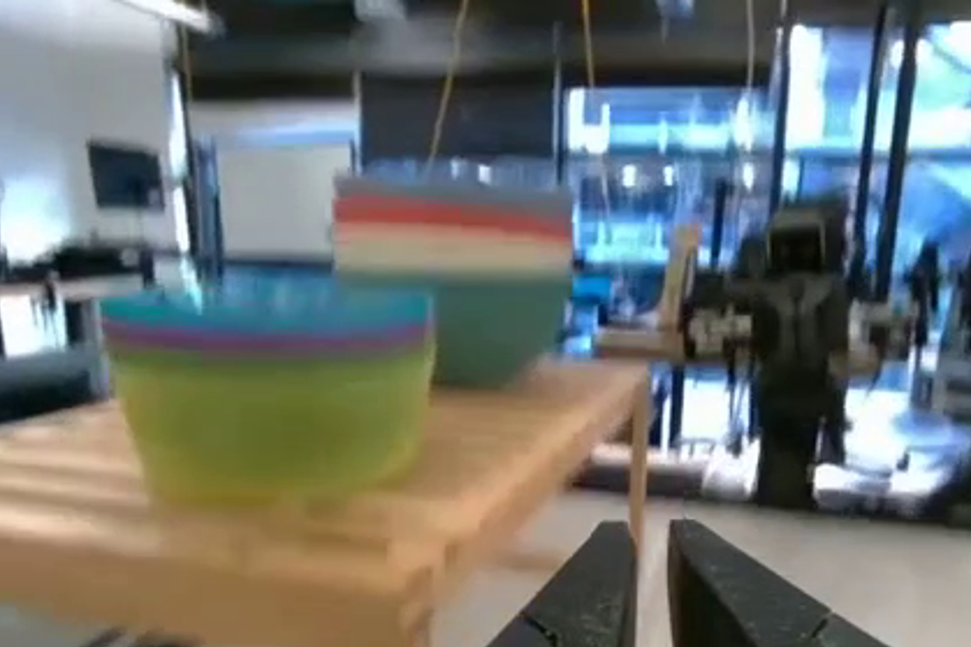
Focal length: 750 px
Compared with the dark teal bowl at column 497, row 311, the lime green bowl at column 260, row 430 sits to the left in the photo.
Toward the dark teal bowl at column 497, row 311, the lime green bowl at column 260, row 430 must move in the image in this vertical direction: up.
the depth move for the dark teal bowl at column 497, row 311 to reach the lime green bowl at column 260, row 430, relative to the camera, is closer
